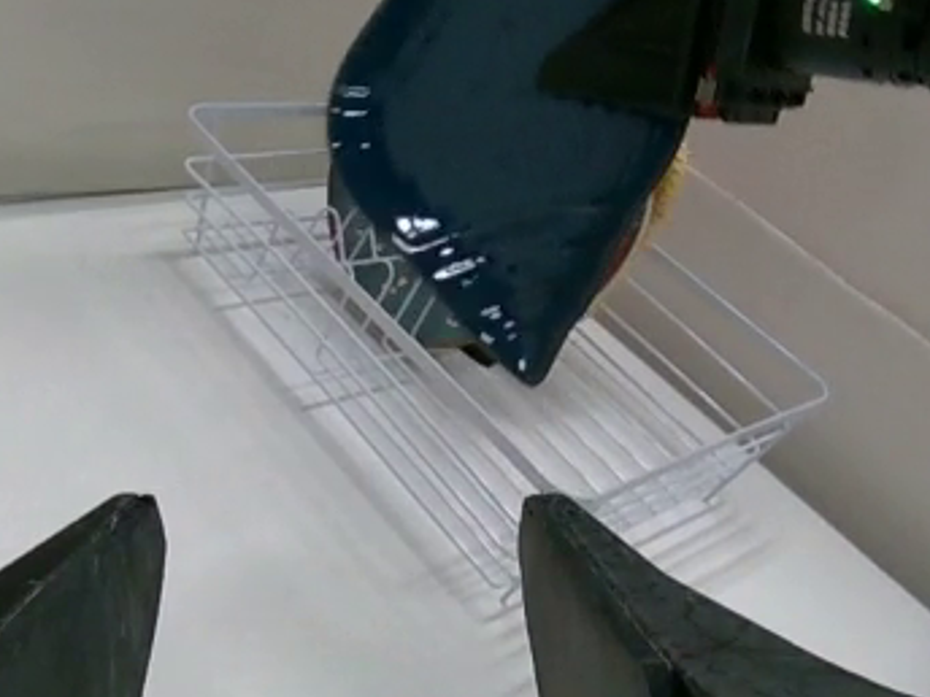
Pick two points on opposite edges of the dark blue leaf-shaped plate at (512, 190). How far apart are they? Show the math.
True span ≈ 15.2 cm
Edges: (357, 39), (652, 186)
Apparent span = √((652 − 357)² + (186 − 39)²) = 330 px
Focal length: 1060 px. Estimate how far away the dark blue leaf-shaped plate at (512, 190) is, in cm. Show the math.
Depth = focal length × true span ÷ apparent span = 1060 × 15.2 ÷ 330 = 48.8 cm
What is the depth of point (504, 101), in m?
0.46
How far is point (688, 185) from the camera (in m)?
0.91
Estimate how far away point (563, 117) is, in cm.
45.1
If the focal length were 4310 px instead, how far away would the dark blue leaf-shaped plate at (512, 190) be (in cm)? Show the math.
Depth = focal length × true span ÷ apparent span = 4310 × 15.2 ÷ 330 = 198.5 cm
